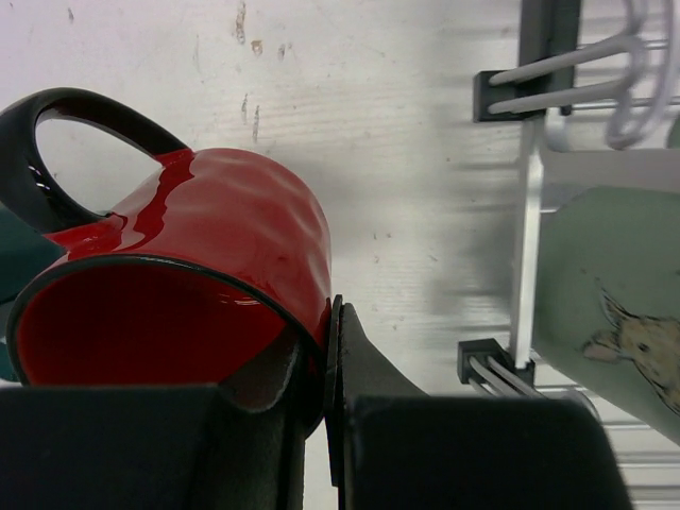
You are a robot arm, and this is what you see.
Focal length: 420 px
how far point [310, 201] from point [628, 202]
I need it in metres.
about 0.124 meters
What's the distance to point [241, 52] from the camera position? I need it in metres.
about 0.226 meters
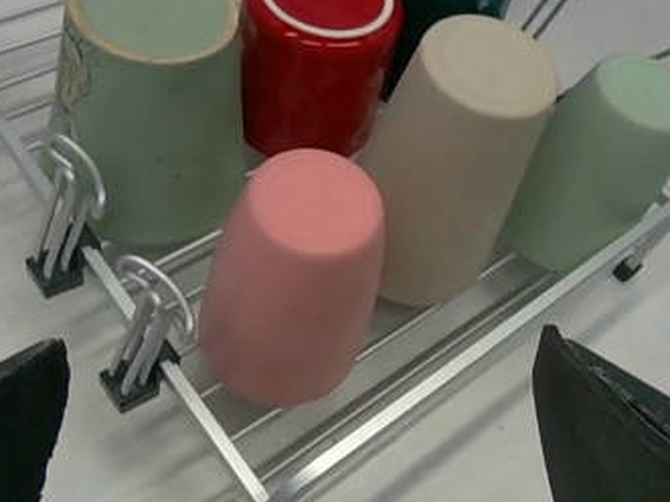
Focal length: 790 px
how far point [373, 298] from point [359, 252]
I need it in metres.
about 0.042 meters
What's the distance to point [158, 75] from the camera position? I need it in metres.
about 0.321 meters
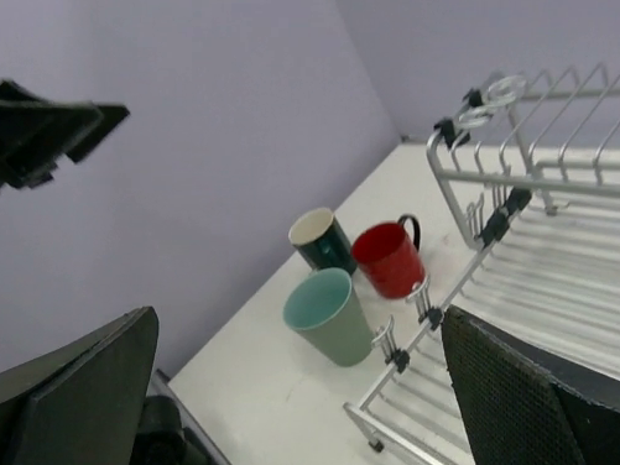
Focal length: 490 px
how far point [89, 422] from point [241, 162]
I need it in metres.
about 0.855 meters
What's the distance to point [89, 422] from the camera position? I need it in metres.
about 0.100 meters
